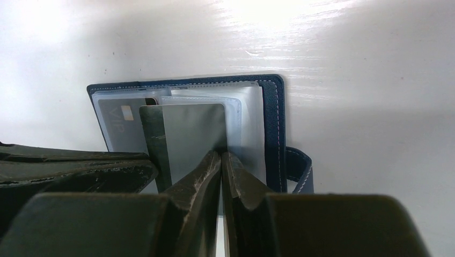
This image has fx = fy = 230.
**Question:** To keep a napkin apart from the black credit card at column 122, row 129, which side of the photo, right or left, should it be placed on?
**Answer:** right

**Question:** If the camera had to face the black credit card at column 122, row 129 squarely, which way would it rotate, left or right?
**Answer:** left

